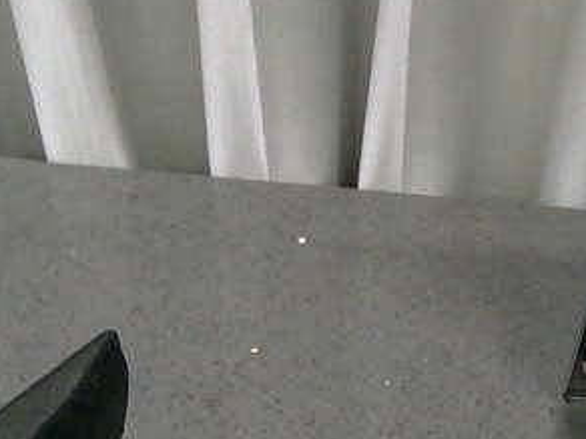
### Determine the distance from the surface at [548, 191] to the surface at [233, 181].
26.9 cm

### Determine the distance from the surface at [452, 133] to the surface at [460, 387].
23.1 cm

### Determine the distance from the surface at [221, 147] to the surface at [306, 73].
10.1 cm

### Depth of the surface at [548, 191] from the viewer?
66.7 cm

### What depth does the camera see the surface at [460, 387] at?
48.6 cm

### does the surface at [233, 181] exceed 30 cm in distance from the camera
(Y/N)
Y

